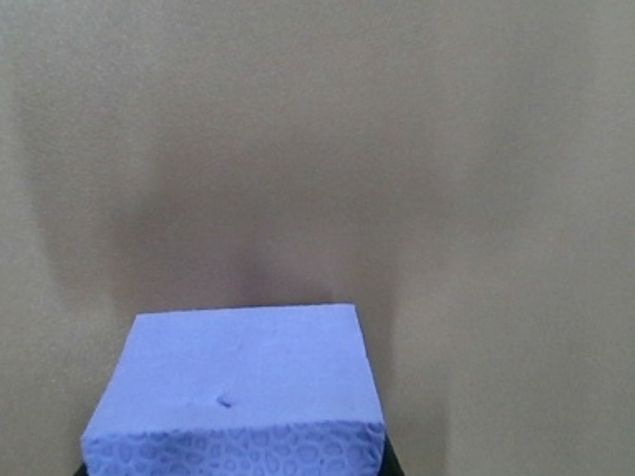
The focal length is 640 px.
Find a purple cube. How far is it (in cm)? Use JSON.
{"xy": [236, 432], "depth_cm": 11.6}
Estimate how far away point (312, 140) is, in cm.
16.6
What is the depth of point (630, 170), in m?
0.176
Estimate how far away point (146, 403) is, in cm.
12.5
